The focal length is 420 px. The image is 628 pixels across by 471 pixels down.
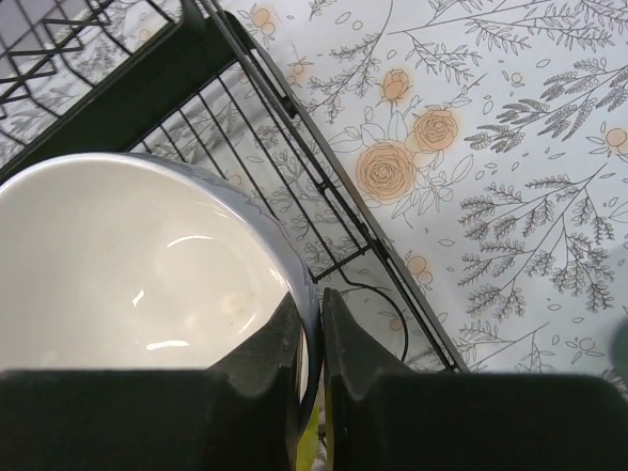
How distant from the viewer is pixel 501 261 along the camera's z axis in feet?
0.861

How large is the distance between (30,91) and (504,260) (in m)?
0.384

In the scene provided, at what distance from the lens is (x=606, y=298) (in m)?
0.249

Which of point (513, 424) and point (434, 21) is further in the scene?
point (434, 21)

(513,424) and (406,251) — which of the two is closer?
(513,424)

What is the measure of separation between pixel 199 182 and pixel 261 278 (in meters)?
0.055

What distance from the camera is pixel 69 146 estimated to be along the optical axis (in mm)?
204

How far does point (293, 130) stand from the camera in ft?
0.711

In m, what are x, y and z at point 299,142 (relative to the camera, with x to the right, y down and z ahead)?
(-0.007, -0.047, 0.217)

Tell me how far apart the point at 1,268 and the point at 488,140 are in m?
0.256

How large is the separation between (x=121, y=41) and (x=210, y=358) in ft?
0.879

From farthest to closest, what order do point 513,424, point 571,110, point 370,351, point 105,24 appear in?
point 105,24 > point 571,110 > point 370,351 > point 513,424

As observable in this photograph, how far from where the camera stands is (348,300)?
0.287 metres

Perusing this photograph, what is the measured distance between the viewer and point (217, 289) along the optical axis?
17.2 centimetres

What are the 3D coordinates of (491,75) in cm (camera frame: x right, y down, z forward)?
(11.0, -9.9, 26.0)

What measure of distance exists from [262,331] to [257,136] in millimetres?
218

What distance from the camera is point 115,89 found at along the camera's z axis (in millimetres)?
182

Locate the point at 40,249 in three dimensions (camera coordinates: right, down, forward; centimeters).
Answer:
(-9.7, 0.5, 14.8)

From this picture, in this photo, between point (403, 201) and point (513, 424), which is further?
point (403, 201)

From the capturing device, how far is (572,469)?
2.9 centimetres

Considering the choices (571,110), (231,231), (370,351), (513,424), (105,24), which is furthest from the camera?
(105,24)

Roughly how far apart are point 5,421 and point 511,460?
3.8 centimetres

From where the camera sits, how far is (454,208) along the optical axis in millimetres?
268
